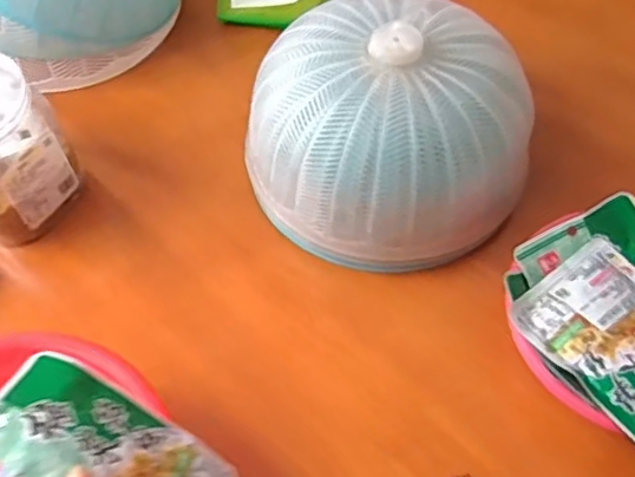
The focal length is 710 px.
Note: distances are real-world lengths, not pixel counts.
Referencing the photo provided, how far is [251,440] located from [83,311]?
180mm

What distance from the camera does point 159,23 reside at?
28.16 inches

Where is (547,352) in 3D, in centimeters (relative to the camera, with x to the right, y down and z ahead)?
(15.7, 7.8, 50.9)

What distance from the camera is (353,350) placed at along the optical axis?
562 mm

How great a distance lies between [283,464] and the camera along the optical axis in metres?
0.519

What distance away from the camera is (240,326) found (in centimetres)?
57.0

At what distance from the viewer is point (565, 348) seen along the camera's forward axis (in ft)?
1.671

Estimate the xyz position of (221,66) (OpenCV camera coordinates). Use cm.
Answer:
(-10.0, -17.7, 71.8)

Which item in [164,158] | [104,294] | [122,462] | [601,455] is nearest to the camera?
[122,462]

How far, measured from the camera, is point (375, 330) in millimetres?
572

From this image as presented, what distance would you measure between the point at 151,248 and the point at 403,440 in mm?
262

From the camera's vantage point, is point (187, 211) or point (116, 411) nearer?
point (116, 411)

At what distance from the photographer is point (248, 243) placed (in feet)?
2.001

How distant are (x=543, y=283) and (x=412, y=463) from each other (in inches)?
6.41

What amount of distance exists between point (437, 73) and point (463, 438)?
0.887 ft

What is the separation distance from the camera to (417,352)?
0.567 m

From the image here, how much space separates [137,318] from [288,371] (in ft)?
0.433

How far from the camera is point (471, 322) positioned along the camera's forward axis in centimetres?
58.1

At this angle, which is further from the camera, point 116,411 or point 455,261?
point 455,261

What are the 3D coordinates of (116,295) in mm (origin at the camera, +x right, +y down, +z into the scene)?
(-170, 48, 591)

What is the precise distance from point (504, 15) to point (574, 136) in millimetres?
175

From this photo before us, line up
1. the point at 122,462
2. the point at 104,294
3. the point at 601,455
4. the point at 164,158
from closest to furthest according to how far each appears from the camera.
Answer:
the point at 122,462
the point at 601,455
the point at 104,294
the point at 164,158

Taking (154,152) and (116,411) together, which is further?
(154,152)
